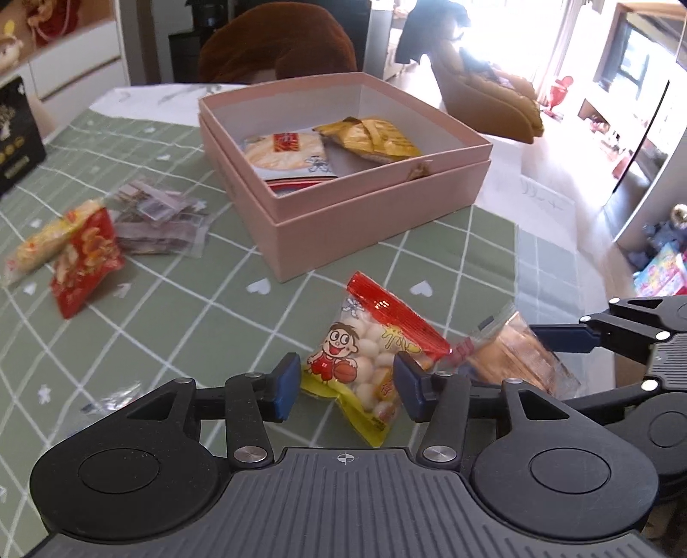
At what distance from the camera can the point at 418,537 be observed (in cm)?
3.9

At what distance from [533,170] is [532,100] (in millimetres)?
632

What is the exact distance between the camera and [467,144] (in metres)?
0.259

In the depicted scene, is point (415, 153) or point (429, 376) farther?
point (415, 153)

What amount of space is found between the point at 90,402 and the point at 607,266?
219.1 cm

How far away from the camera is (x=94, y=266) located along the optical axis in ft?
0.596

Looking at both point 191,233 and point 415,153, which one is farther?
point 415,153

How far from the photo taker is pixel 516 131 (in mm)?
1461

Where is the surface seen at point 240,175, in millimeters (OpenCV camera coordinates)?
(-71, -74, 203)

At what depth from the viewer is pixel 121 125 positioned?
359 mm

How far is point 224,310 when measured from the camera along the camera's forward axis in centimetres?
19.6

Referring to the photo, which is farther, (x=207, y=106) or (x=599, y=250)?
(x=599, y=250)

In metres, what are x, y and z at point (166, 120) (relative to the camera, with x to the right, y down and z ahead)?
(-0.252, -0.233, 0.363)

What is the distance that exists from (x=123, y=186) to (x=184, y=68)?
2170mm

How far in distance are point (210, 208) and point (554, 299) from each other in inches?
11.91

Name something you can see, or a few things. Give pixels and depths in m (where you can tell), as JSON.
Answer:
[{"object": "cartoon snack bag", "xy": [371, 350], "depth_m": 0.153}, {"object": "pale floor", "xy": [576, 223], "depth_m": 0.289}, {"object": "tan armchair", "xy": [490, 102], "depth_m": 1.391}, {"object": "windows", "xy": [526, 36]}, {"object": "green tablecloth", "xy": [171, 309], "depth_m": 0.192}]

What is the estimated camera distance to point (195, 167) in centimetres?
28.9

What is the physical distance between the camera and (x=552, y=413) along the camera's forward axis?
0.071m
